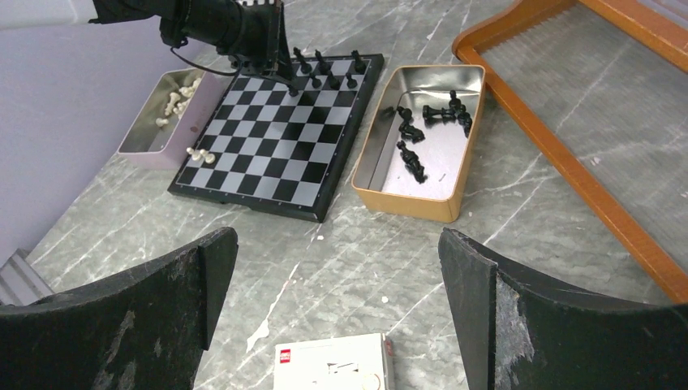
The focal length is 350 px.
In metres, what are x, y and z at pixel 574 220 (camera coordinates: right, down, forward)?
(0.223, 0.027, 0.348)

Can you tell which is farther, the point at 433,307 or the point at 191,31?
the point at 191,31

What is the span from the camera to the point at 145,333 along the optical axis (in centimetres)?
8.4

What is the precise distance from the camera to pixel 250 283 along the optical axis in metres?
0.437

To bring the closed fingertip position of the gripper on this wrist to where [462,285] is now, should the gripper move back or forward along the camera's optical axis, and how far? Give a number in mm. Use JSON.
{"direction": "back", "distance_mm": 32}

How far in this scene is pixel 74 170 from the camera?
66.1cm

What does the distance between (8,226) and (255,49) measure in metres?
0.556

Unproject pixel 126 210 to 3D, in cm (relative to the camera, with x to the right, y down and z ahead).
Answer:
(-37.7, 2.8, 58.9)

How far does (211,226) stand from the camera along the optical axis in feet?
1.660

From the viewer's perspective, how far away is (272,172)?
1.619ft

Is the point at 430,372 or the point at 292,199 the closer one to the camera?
the point at 430,372

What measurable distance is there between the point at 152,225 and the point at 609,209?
1.958ft

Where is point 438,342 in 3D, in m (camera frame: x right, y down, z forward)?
(0.084, 0.142, 0.335)

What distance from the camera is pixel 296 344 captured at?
344 mm

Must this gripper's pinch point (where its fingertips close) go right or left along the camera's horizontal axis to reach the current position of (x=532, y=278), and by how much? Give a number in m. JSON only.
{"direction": "right", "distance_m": 0.052}

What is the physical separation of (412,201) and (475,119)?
0.115m

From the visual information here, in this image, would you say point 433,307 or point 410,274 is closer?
point 433,307

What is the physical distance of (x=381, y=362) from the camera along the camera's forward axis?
1.018 ft

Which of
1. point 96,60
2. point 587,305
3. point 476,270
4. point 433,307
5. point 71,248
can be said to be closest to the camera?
point 587,305

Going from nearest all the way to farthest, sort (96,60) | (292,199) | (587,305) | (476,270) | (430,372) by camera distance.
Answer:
(587,305) → (476,270) → (430,372) → (292,199) → (96,60)

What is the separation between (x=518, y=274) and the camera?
91 millimetres

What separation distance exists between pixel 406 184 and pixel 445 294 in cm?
13.9

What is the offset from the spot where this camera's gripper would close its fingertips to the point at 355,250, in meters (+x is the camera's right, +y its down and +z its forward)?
(0.012, 0.048, 0.262)

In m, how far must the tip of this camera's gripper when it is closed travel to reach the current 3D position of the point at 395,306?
0.243

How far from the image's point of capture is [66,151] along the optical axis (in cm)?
64.2

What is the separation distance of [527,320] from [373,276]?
0.321 meters

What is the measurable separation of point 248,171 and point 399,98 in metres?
0.238
